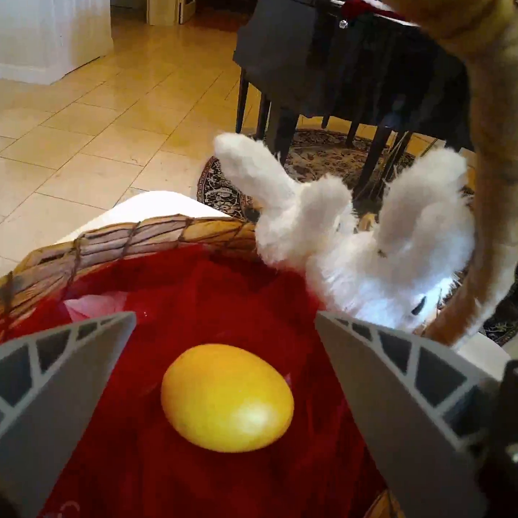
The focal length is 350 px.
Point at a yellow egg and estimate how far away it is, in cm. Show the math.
Location: (226, 401)
Endpoints: (161, 382), (292, 416)
Size in the image = sqrt((292 - 161)^2 + (416 - 382)^2) = 135 px
True size ≈ 5.2 cm
Distance = focal length * true size / size in the image = 350 * 5.2 / 135 = 13.5 cm
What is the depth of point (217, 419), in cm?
12.1
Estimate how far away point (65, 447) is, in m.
0.081
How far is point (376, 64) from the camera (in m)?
0.891
